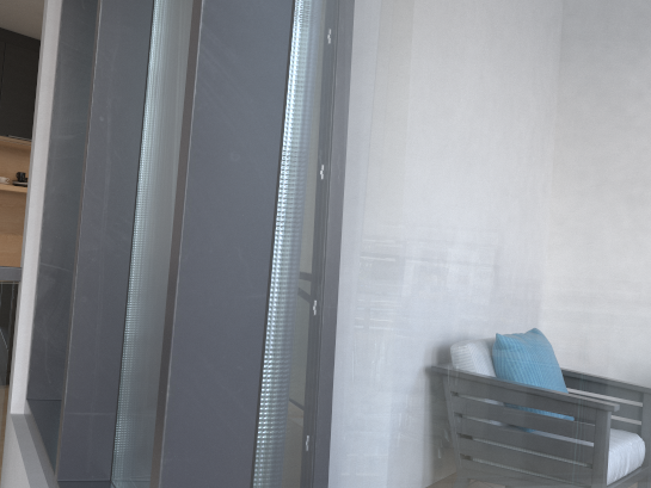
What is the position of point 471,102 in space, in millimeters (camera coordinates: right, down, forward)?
(124, -121, 893)

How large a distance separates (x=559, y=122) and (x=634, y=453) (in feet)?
0.81

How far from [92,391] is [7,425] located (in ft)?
4.65

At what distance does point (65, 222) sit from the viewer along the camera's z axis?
3750 mm

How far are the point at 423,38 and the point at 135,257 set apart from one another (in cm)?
165

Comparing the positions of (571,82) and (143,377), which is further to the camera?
(143,377)

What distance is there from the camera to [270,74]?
142cm

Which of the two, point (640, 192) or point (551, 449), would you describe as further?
point (551, 449)

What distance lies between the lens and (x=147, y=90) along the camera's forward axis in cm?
259

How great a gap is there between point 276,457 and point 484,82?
0.64m

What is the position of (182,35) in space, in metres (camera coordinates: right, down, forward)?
(-0.29, -0.43, 2.22)

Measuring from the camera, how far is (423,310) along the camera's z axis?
3.12 ft

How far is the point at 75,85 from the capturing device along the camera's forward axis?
3.75 meters

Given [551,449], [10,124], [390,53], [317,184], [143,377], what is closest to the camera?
[551,449]

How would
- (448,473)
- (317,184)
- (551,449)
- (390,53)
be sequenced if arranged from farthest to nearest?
1. (317,184)
2. (390,53)
3. (448,473)
4. (551,449)

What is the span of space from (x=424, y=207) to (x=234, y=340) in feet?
1.69

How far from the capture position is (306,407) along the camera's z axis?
48.9 inches

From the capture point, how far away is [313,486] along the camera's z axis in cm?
120

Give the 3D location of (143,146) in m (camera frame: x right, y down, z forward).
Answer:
(-0.43, -0.23, 2.57)

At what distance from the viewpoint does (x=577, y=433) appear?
2.28 feet

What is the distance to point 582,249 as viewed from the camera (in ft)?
2.32

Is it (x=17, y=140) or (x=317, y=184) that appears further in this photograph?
(x=17, y=140)

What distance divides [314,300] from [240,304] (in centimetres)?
19
